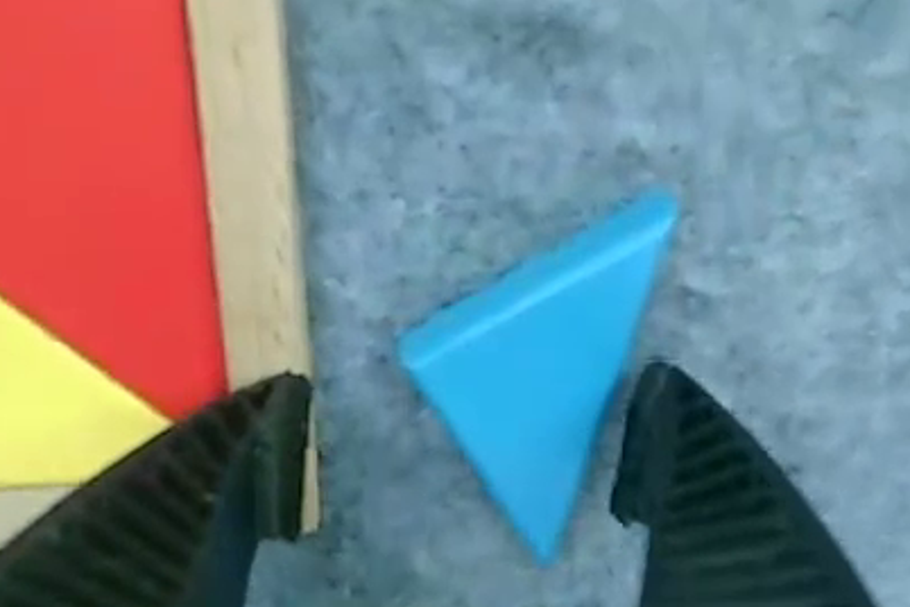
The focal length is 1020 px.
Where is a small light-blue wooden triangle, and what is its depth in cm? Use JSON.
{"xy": [517, 365], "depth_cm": 11.7}
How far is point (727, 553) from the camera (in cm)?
9.0
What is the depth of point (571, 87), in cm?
11.1
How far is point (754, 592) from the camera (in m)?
0.09
